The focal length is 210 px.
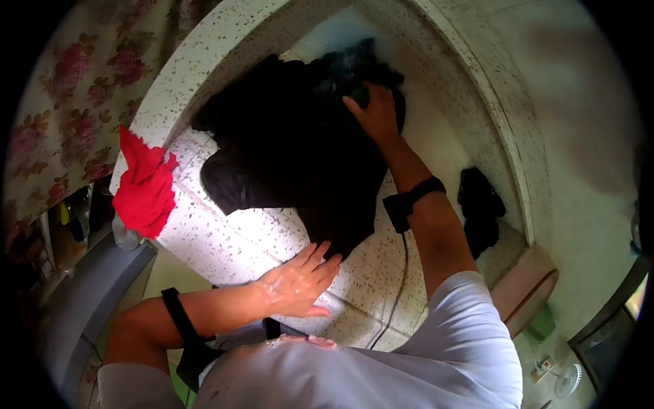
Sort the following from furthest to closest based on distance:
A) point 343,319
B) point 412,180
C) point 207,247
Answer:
point 343,319, point 412,180, point 207,247

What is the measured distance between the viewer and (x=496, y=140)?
329mm

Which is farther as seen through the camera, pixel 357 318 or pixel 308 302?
pixel 357 318

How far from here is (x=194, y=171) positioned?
0.897ft

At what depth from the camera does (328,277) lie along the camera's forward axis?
0.337 m

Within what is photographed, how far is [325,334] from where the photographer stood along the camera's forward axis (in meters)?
0.385

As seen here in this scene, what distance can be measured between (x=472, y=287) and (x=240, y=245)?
311 mm

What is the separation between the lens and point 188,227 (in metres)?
0.266

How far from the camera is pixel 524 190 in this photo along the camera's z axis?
0.322 m

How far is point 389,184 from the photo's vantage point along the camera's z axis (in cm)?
43.8

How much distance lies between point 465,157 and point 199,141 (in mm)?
612

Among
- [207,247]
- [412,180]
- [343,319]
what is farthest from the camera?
[343,319]

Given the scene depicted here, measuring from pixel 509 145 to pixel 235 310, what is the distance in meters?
0.534

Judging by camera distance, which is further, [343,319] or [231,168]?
[343,319]

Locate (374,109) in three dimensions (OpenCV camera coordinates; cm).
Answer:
(8.3, -16.6, 34.1)

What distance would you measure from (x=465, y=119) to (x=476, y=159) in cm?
14.5

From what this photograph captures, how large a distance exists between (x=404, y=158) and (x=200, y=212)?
1.052 feet

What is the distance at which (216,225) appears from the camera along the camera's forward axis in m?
0.275

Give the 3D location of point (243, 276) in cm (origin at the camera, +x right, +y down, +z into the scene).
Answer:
(-13.4, 11.4, 30.8)

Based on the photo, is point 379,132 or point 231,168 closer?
point 231,168

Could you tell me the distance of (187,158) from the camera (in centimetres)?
26.9

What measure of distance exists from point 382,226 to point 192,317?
373 millimetres

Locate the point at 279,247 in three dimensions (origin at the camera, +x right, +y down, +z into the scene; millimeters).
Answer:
(-75, 68, 330)
